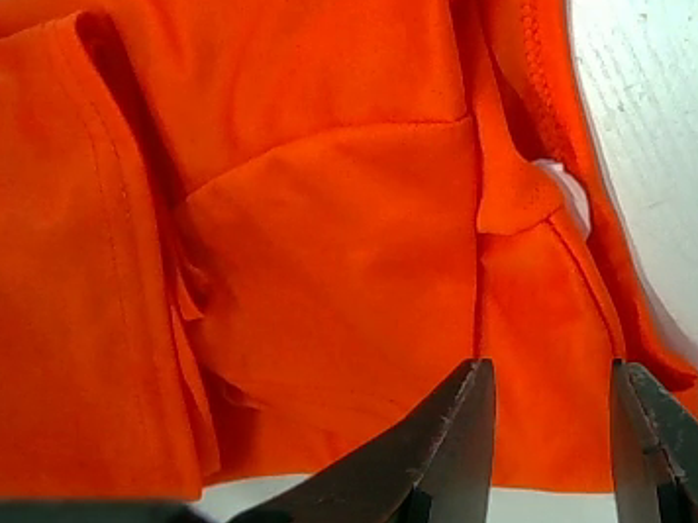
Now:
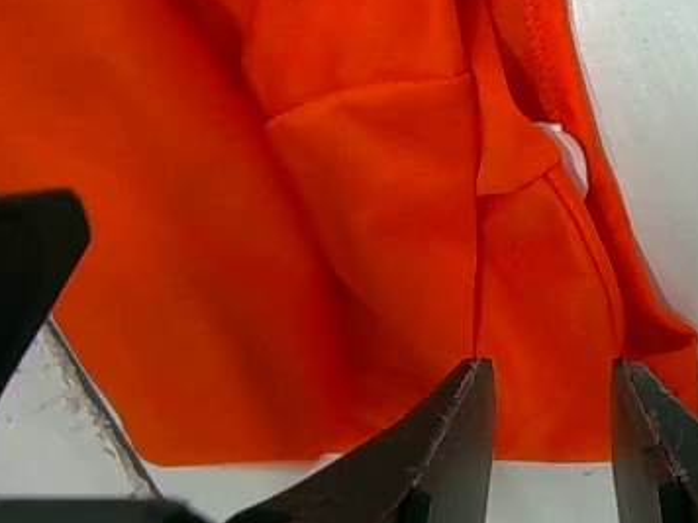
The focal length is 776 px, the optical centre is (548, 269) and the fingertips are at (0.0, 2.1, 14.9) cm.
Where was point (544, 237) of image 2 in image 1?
[545, 279]
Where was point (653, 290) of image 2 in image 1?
[656, 330]
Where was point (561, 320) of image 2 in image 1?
[562, 359]
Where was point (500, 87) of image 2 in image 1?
[501, 126]
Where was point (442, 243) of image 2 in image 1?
[441, 283]
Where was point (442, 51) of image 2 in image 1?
[443, 93]
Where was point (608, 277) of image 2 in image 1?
[611, 317]
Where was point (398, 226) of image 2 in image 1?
[397, 265]
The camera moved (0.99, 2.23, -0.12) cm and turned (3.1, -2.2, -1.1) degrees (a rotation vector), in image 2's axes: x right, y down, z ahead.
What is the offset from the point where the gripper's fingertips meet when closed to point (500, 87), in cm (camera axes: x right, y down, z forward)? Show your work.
Match in image 1: (501, 126)
Lens distortion: small
Without the rotation = (501, 126) rotated by (-3.1, 2.2, 1.1) degrees = (533, 169)
Shift in y = 169 − 87 = 82 px
Pixels from centre = 169 − 269 = -100 px
Depth = (focal length × move down − pixels from centre × move ahead) ÷ shift = (776 × 2.23 − (-100) × (-0.12)) ÷ 82 = (1730.48 − 12) ÷ 82 = 1718.48 ÷ 82 = 21.0 cm
Right of the camera = (x − centre x) × depth ÷ focal length = (500 − 548) × 21.0 ÷ 776 = -1.3 cm
Down from the camera = (y − centre y) × depth ÷ focal length = (87 − 269) × 21.0 ÷ 776 = -4.9 cm
From the fingertips = (right, down, depth) − fingertips = (-1.3, -4.9, 21.0) − (0.0, 2.1, 14.9) = (-1.3, -7.0, 6.1) cm
If I closed now, would that point be between the fingertips? no
